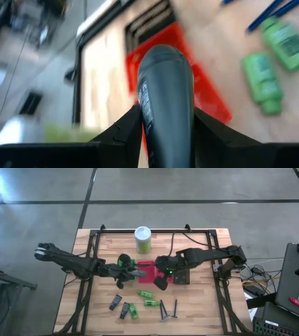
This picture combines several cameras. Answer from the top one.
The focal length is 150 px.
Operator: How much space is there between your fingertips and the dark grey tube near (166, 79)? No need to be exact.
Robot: around 4 centimetres
